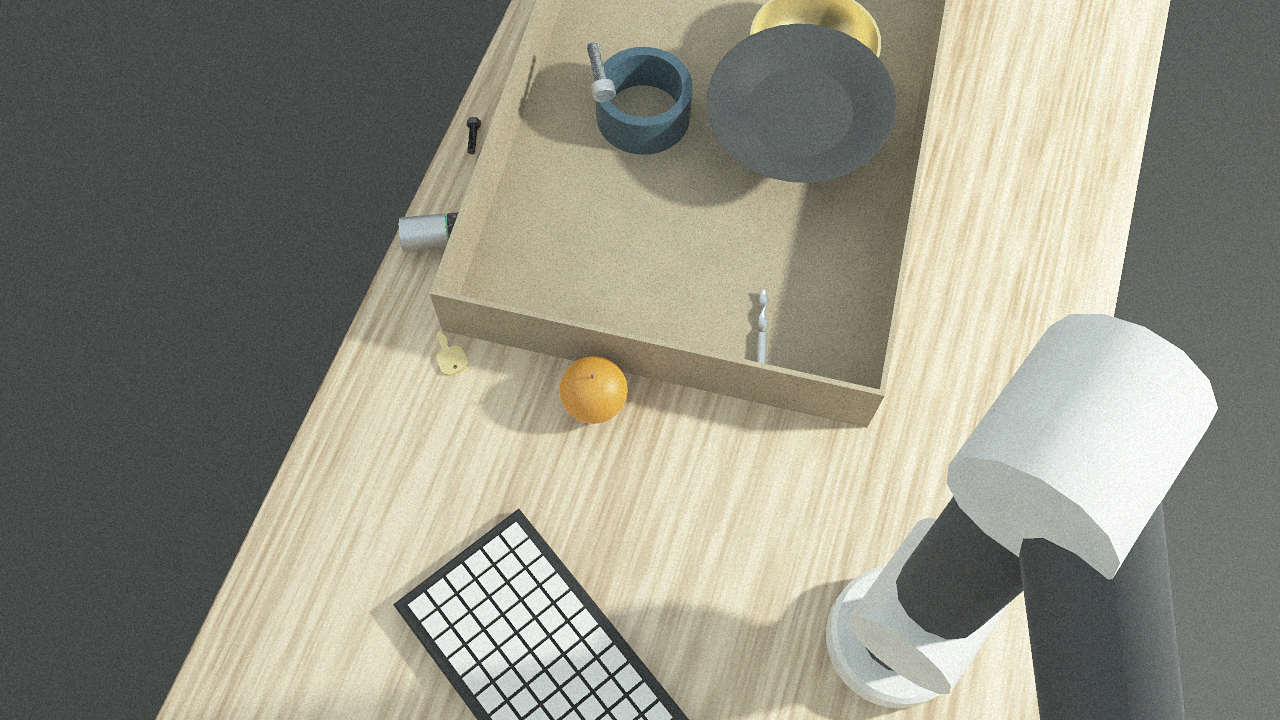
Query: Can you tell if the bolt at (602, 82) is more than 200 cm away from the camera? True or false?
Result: False.
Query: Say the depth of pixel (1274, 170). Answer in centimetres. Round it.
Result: 192 cm.
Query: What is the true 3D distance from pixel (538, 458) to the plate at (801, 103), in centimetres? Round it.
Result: 43 cm.
